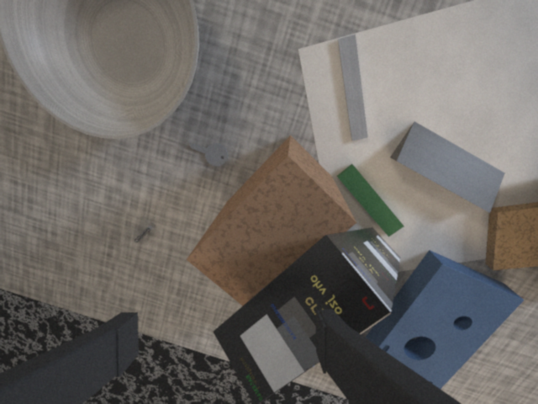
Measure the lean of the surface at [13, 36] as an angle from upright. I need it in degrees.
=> 16 degrees
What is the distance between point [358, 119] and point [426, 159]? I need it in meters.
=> 0.087 m
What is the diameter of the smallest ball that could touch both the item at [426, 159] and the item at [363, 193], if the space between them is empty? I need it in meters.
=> 0.037 m
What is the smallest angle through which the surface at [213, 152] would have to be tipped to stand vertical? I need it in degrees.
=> 90 degrees
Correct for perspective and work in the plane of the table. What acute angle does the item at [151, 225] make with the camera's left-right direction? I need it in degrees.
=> 42 degrees
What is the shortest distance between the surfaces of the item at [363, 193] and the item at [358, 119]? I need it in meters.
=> 0.027 m
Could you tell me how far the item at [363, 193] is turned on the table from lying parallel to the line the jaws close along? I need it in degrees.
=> 48 degrees
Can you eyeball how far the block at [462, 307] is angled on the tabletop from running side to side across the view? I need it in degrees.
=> 66 degrees
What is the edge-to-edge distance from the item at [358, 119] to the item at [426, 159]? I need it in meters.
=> 0.036 m
